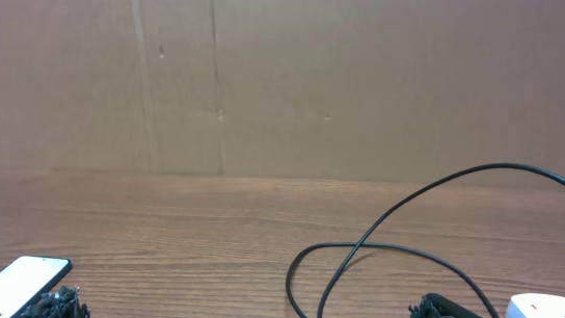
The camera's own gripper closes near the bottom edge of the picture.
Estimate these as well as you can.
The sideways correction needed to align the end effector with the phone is 26.3 cm to the left.
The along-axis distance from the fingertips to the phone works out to 21.0 cm.
